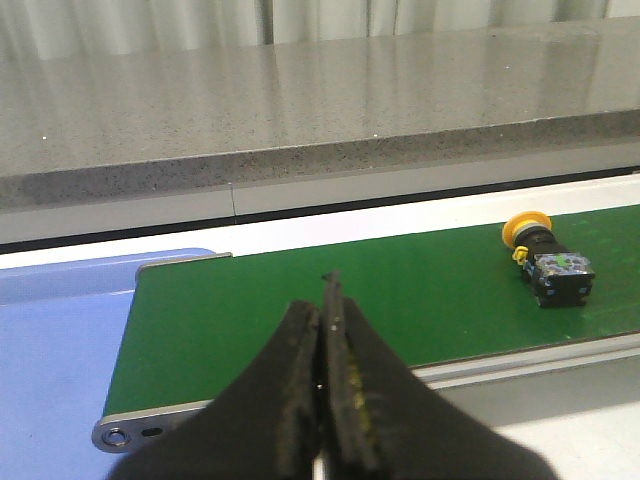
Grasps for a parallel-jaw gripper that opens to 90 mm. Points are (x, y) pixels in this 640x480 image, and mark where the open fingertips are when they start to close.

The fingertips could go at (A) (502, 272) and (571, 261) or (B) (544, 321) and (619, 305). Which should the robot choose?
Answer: A

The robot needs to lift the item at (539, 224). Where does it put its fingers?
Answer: [[501, 269], [560, 237]]

